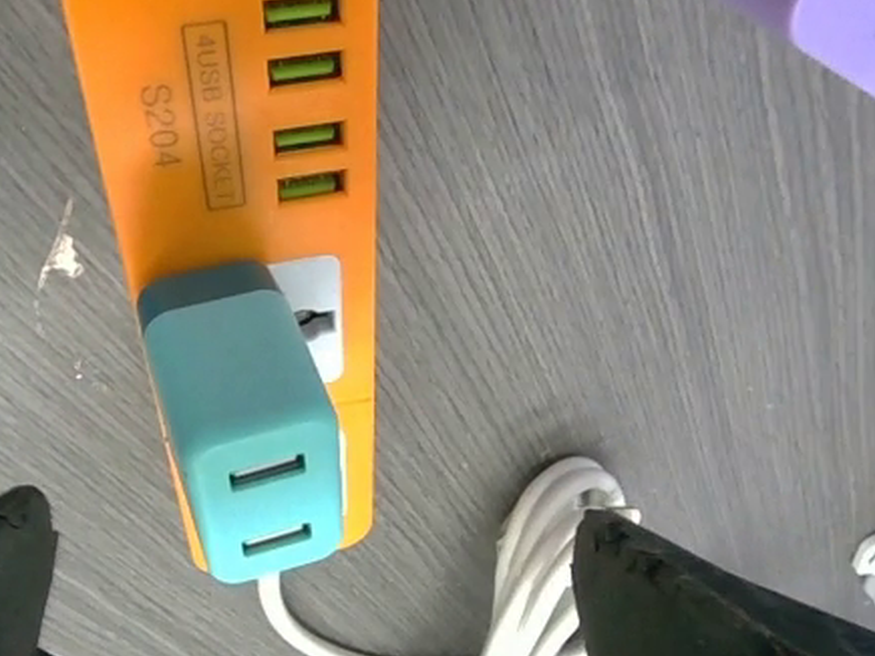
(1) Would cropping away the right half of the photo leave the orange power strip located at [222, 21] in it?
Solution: Yes
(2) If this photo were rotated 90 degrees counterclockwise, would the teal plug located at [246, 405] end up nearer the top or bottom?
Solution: Bottom
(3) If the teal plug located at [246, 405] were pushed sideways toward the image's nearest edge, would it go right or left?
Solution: Left
